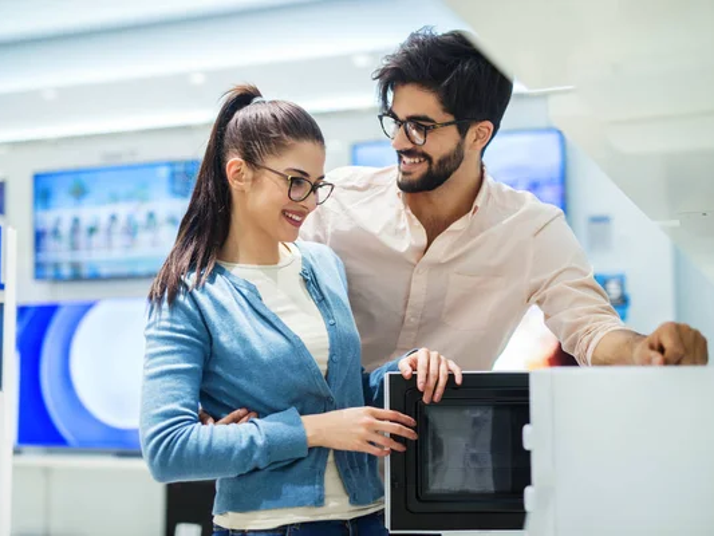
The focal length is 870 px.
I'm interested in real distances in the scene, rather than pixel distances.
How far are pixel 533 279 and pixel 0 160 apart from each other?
3.82 metres

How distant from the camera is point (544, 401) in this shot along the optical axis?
0.85 metres

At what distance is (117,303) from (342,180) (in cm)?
267

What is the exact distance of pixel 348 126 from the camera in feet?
14.0

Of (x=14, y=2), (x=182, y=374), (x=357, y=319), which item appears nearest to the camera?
(x=182, y=374)

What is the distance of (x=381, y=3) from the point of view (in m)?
4.27

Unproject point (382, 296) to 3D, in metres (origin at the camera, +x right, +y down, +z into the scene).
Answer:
(0.06, 0.07, 2.03)

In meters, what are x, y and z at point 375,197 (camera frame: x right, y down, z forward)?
(0.05, -0.17, 2.15)

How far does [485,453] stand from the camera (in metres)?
1.40

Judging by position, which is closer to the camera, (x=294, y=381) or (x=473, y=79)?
(x=294, y=381)

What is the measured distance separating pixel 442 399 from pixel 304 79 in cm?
323

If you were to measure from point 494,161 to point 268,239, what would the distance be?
8.07 ft

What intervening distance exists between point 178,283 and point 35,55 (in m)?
3.93

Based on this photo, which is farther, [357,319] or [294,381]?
[357,319]

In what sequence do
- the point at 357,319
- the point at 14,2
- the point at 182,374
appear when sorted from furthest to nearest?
the point at 14,2
the point at 357,319
the point at 182,374

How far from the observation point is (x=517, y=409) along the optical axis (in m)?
1.37

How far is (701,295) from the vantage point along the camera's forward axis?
3.74 m

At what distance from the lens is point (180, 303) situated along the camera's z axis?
147 cm

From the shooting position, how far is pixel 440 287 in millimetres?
2059

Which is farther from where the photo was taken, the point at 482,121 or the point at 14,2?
the point at 14,2

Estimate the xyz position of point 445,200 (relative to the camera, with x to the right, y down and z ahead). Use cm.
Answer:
(22, -17, 215)

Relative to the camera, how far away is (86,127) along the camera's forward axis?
4823 millimetres

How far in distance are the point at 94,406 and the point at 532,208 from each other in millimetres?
3126
